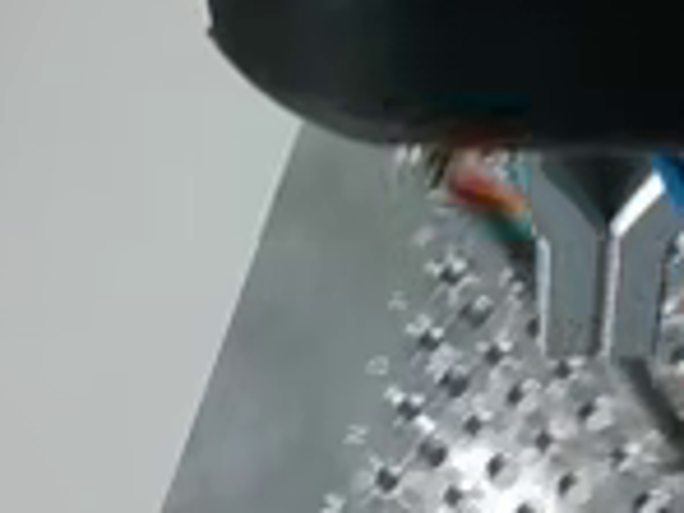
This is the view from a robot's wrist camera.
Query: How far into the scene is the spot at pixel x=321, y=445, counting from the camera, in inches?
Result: Close to 15.1 in.
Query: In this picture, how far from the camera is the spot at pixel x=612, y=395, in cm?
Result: Depth: 35.8 cm.
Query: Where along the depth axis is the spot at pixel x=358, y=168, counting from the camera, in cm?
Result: Close to 41.4 cm.
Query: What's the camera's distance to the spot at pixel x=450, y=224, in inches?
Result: Looks like 15.6 in.
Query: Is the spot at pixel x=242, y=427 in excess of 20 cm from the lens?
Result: yes
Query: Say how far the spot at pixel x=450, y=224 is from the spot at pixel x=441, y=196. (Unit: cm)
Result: The distance is about 0.9 cm.
